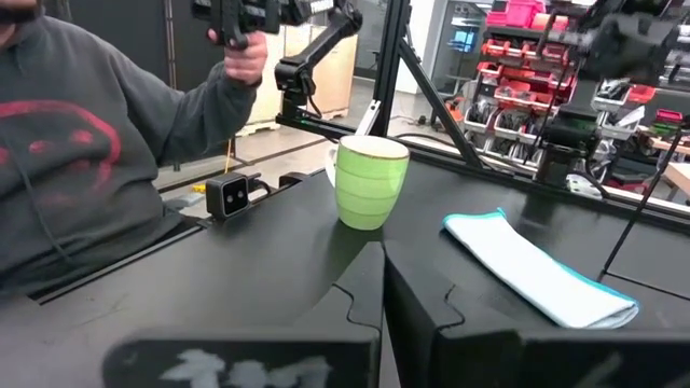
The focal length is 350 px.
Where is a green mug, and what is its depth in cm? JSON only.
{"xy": [368, 163], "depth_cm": 40.3}
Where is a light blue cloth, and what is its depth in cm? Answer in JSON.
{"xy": [574, 300], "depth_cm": 34.5}
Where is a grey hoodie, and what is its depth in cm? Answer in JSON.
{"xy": [97, 123], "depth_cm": 42.5}
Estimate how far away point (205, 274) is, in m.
0.342
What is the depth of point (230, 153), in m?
2.909
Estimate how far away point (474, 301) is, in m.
0.065
